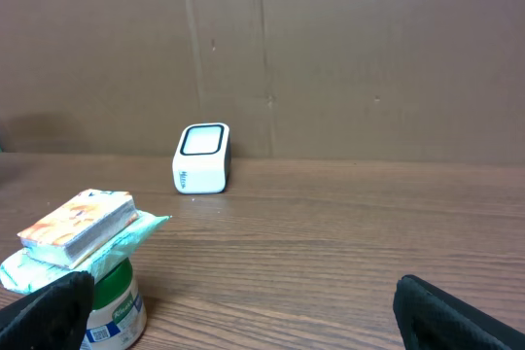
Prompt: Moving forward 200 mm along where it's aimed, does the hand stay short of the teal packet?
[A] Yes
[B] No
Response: [B]

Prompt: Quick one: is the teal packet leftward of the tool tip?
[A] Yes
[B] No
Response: [A]

